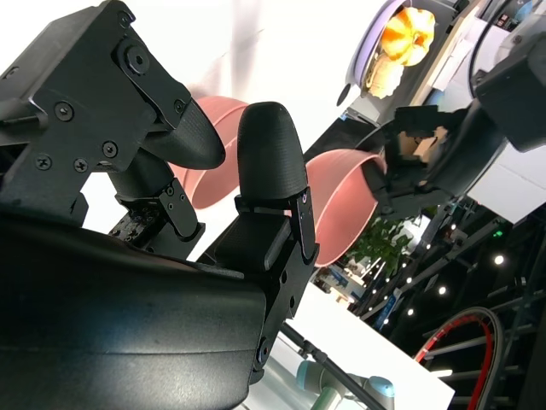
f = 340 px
The distance from the camera to the spot at (492, 393) comes out to 3038mm.
Seen from the camera, of the spot at (357, 130) and the held bowl at (342, 206) the further one is the spot at (357, 130).
Along the camera's viewing axis, the spot at (194, 41) is 280mm out.
Between the spot at (366, 146) and the spot at (342, 323), the one that lies farther from the camera is the spot at (342, 323).
Measured point to point, the held bowl at (342, 206) and the spot at (366, 146) are 80mm apart.
The camera is separated from the spot at (292, 39) by 419mm.
